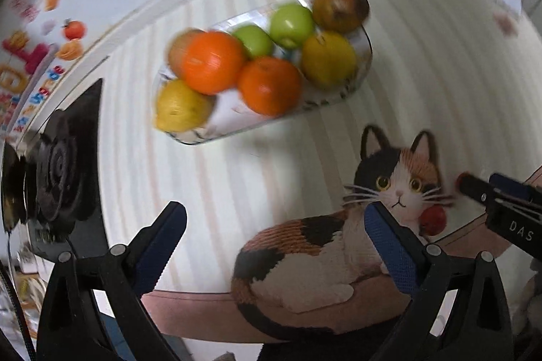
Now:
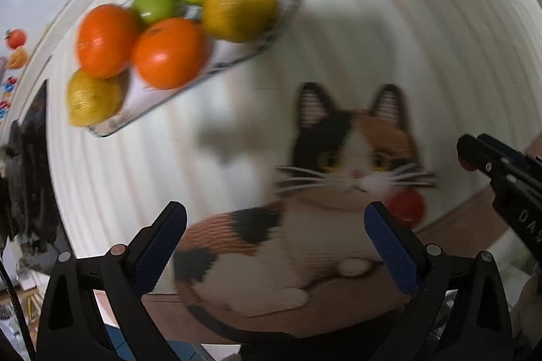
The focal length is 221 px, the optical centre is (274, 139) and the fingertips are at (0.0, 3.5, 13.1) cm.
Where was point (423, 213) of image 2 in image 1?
[443, 225]
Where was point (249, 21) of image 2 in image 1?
[338, 74]
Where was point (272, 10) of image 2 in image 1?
[354, 68]
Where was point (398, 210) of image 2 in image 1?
[424, 222]
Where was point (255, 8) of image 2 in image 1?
[343, 65]
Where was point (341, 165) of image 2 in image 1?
[388, 186]
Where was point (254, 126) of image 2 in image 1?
[330, 153]
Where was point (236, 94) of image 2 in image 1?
[317, 127]
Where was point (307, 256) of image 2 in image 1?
[359, 256]
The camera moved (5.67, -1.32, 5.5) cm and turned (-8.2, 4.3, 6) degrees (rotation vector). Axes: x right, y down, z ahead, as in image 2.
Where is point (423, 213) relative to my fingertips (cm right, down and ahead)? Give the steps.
In image 1: (443, 225)
Lens distortion: too large to triangulate
Depth by eye ≈ 14.8 cm
Right of the camera ≈ 12.7 cm
Down from the camera ≈ 6.3 cm
Offset = (right, down, depth) − fingertips = (12.7, 6.3, 14.8) − (0.0, 3.5, 13.1) = (12.7, 2.8, 1.7) cm
Would closing now pinch that exact spot? no
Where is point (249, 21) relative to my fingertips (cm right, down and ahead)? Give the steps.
In image 1: (338, 74)
Lens distortion: too large to triangulate
Depth by eye ≈ 13.5 cm
Right of the camera ≈ -1.7 cm
Down from the camera ≈ -8.0 cm
Offset = (right, down, depth) − fingertips = (-1.7, -8.0, 13.5) − (0.0, 3.5, 13.1) = (-1.7, -11.5, 0.4) cm
Would closing now pinch that exact spot? no
